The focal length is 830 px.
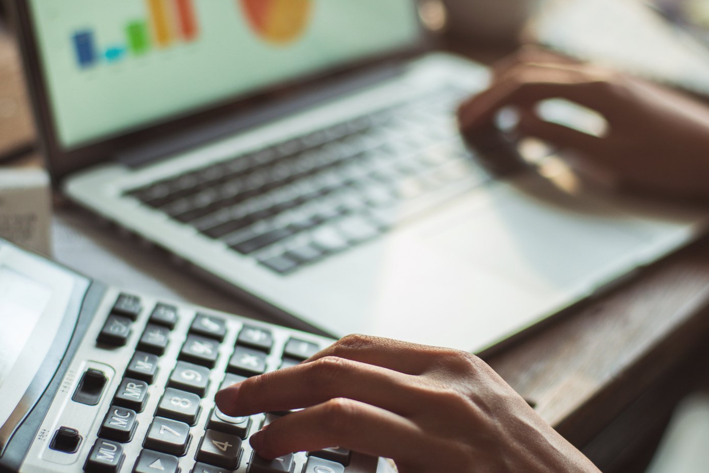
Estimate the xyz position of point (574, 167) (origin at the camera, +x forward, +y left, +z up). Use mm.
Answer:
(708, -187, 58)

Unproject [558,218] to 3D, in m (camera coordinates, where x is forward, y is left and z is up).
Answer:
(0.63, -0.15, 0.01)

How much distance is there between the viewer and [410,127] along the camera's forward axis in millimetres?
712

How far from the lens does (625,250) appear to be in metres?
0.61

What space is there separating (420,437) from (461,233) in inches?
9.4

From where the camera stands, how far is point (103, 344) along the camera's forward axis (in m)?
0.42

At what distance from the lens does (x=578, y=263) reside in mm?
578

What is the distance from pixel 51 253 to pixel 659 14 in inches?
29.0

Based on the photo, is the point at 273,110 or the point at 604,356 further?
the point at 273,110

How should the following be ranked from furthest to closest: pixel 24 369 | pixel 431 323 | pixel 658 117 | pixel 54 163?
pixel 658 117
pixel 54 163
pixel 431 323
pixel 24 369

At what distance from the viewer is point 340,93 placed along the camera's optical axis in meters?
0.74

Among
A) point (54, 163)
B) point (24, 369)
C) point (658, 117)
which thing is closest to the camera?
point (24, 369)

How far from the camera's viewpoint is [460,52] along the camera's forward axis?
914 millimetres

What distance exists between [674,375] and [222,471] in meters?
0.44

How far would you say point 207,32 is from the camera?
67 cm

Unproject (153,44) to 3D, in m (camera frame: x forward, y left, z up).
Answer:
(0.63, 0.15, 0.15)

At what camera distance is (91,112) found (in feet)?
1.97

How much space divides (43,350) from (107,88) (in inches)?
10.5

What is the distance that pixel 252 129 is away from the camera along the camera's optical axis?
67 centimetres

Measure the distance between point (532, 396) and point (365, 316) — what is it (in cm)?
11

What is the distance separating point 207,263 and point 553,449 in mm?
239

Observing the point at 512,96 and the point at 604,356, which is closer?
the point at 604,356

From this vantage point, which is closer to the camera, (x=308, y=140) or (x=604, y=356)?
(x=604, y=356)
